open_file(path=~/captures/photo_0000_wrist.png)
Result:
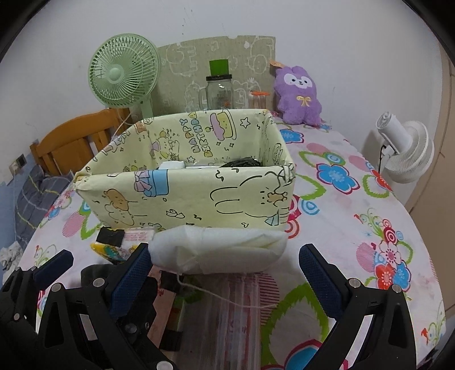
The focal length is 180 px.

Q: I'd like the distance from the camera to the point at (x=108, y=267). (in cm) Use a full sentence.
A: From where the picture was taken, the point at (x=108, y=267) is about 12.5 cm away.
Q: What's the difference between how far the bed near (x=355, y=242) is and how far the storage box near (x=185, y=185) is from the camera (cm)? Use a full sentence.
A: The bed near (x=355, y=242) is farther from the camera than the storage box near (x=185, y=185) by 4.6 cm.
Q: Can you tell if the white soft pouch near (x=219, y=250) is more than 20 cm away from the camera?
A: no
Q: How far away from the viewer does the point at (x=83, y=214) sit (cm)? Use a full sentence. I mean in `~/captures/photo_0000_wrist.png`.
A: The distance between the lens and the point at (x=83, y=214) is 22.7 cm.
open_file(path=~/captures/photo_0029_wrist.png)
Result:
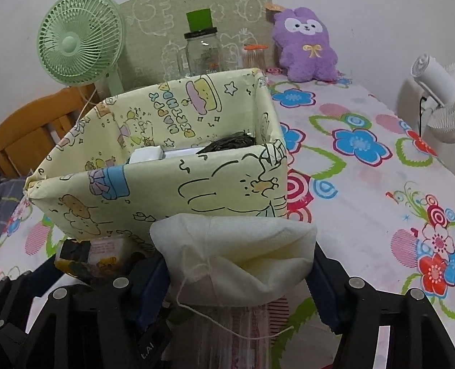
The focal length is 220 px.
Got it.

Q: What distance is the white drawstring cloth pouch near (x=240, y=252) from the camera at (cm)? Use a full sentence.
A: The estimated depth of the white drawstring cloth pouch near (x=240, y=252) from the camera is 9.8 cm.
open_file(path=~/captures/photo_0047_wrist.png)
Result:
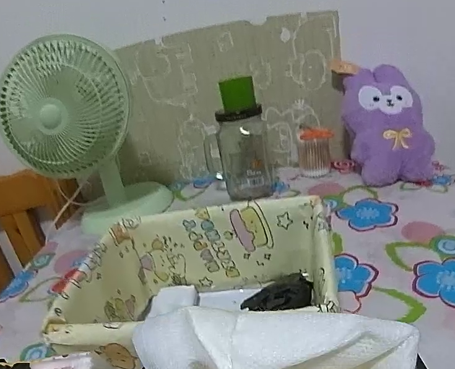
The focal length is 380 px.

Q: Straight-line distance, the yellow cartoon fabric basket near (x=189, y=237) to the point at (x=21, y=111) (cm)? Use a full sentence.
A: The vector from the yellow cartoon fabric basket near (x=189, y=237) to the point at (x=21, y=111) has a length of 34.5 cm.
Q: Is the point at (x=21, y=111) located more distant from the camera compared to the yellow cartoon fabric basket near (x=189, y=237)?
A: yes
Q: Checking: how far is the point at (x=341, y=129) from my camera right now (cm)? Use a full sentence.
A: In camera coordinates, the point at (x=341, y=129) has a depth of 68.5 cm.
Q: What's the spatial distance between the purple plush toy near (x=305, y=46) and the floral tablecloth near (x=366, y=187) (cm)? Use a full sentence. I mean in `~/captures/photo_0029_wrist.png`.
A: The distance separating the purple plush toy near (x=305, y=46) and the floral tablecloth near (x=366, y=187) is roughly 36.3 cm.
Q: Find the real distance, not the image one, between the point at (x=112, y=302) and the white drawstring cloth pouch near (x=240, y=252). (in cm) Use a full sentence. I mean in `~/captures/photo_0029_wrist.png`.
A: The actual distance between the point at (x=112, y=302) and the white drawstring cloth pouch near (x=240, y=252) is close to 5.9 cm.
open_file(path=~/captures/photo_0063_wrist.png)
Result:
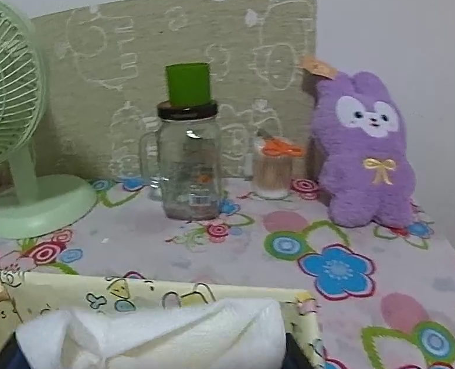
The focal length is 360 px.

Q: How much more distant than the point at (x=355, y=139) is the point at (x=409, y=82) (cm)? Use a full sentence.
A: The camera's distance to the point at (x=409, y=82) is greater than its distance to the point at (x=355, y=139) by 7.9 cm.
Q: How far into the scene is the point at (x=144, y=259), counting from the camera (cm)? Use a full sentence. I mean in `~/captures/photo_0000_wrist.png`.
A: Relative to the camera, the point at (x=144, y=259) sits at a depth of 9.4 cm.
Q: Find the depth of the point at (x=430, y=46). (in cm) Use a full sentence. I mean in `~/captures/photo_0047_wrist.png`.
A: The camera depth at the point at (x=430, y=46) is 60.5 cm.
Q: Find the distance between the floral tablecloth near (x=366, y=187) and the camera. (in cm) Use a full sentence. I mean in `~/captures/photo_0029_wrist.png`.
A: The floral tablecloth near (x=366, y=187) appears at a camera distance of 19.3 cm.
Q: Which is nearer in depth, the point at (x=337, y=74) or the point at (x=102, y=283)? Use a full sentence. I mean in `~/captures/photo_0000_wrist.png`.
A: Of the point at (x=337, y=74) and the point at (x=102, y=283), the shallower in depth is the point at (x=102, y=283).
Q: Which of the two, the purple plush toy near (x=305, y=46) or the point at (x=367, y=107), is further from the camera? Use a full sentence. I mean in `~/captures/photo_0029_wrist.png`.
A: Of the purple plush toy near (x=305, y=46) and the point at (x=367, y=107), the one sitting further away is the purple plush toy near (x=305, y=46).
